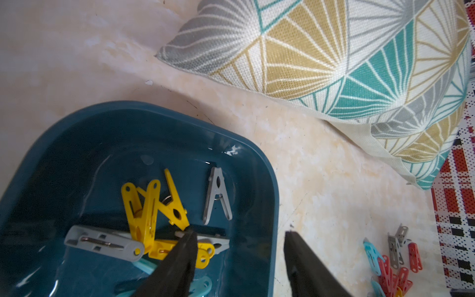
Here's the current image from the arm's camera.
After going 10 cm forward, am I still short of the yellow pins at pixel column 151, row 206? no
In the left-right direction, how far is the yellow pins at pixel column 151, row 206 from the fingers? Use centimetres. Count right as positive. -7.5
